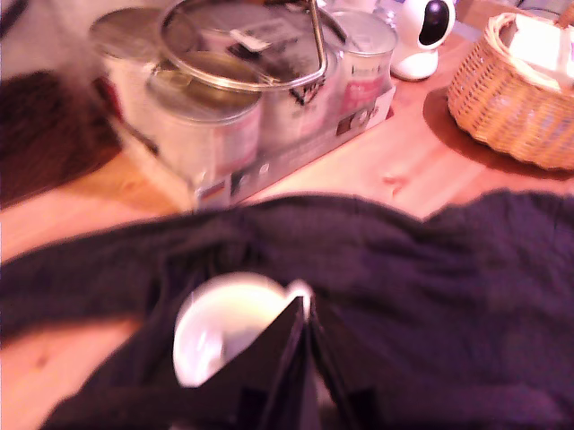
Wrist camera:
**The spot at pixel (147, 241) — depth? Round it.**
That's 36 centimeters.

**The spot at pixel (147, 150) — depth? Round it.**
That's 40 centimeters.

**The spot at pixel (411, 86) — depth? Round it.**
That's 62 centimeters.

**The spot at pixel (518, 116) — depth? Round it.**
That's 48 centimeters.

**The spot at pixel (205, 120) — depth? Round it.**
That's 33 centimeters.

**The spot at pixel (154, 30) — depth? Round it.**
That's 39 centimeters.

